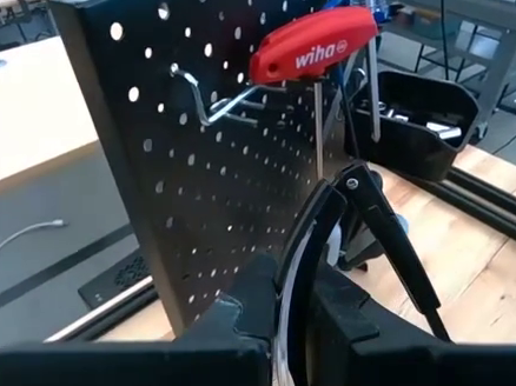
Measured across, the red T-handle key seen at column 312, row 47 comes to 3.3 cm.
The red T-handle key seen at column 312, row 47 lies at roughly 20.3 cm from the camera.
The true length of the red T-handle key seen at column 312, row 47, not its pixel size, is 7.9 cm.
